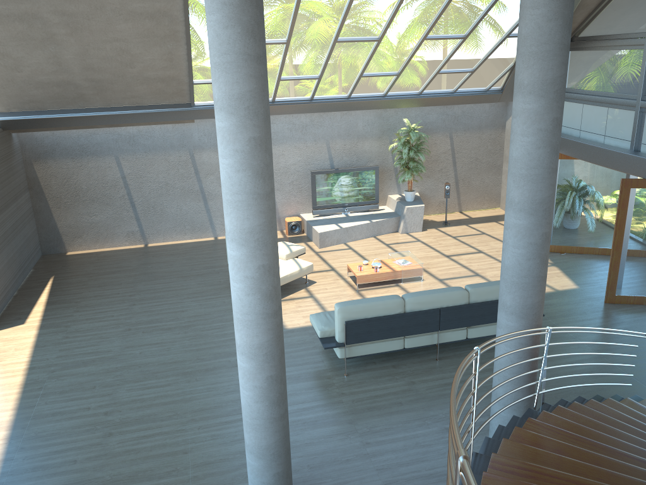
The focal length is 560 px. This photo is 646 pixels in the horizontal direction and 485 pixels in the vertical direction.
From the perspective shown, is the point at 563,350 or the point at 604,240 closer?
the point at 563,350

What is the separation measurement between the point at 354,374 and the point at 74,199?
7.74 metres

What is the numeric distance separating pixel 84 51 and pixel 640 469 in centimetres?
850

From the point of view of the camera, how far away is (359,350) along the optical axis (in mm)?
7024

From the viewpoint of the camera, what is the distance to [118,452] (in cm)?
576

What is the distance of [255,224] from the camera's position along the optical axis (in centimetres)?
396

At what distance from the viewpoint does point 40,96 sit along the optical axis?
31.1 ft

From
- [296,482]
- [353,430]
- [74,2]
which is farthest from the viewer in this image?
[74,2]

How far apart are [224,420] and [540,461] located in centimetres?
365

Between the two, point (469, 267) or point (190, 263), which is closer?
point (469, 267)

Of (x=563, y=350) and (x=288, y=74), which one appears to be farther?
(x=288, y=74)

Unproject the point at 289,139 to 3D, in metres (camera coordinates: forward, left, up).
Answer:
(12.41, 0.73, 2.27)

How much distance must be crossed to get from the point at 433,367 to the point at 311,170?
669 centimetres

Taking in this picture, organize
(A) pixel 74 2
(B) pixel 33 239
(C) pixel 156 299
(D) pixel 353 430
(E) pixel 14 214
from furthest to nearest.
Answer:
(B) pixel 33 239 > (E) pixel 14 214 > (C) pixel 156 299 > (A) pixel 74 2 > (D) pixel 353 430

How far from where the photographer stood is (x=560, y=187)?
10607 mm

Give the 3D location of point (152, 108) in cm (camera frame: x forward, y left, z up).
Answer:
(1038, 316, 249)

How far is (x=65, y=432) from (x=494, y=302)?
531 cm

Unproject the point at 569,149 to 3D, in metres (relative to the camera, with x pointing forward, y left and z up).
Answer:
(9.88, -4.36, 1.63)

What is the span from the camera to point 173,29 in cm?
810

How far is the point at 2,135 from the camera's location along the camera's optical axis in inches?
400

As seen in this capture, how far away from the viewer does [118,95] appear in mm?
9832

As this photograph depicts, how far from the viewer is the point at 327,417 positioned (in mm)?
6203

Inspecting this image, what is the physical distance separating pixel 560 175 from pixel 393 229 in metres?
3.66
